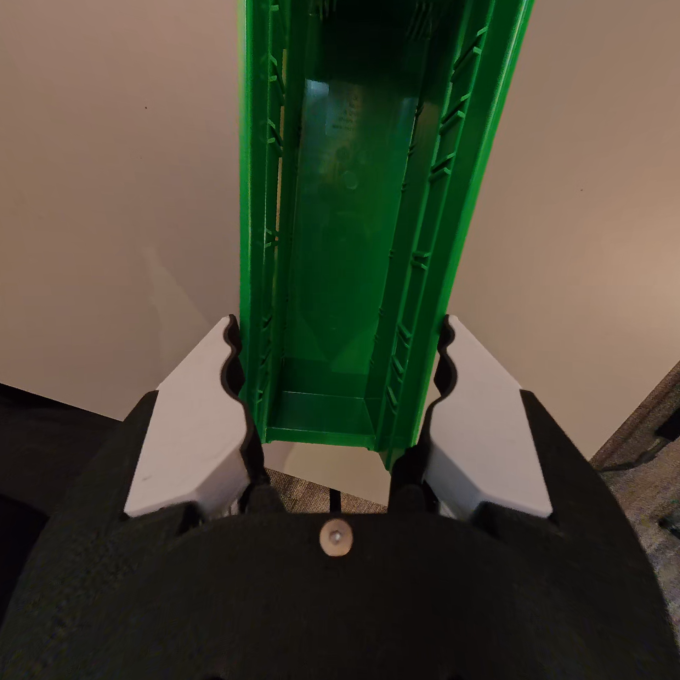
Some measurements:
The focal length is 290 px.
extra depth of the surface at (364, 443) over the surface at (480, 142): 10.0 centimetres
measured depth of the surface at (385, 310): 21.9 centimetres
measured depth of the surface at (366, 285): 22.4 centimetres
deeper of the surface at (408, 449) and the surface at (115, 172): the surface at (115, 172)
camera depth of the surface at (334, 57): 17.5 centimetres
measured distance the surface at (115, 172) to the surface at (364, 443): 28.7 centimetres
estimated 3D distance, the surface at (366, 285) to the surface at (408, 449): 12.2 centimetres
